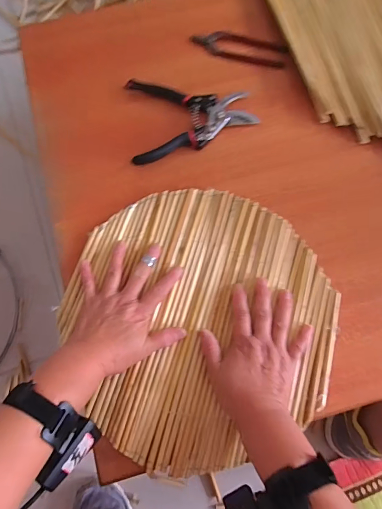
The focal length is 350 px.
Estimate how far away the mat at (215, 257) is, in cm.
44.7
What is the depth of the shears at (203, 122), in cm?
52.4
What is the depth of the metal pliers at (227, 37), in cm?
56.6
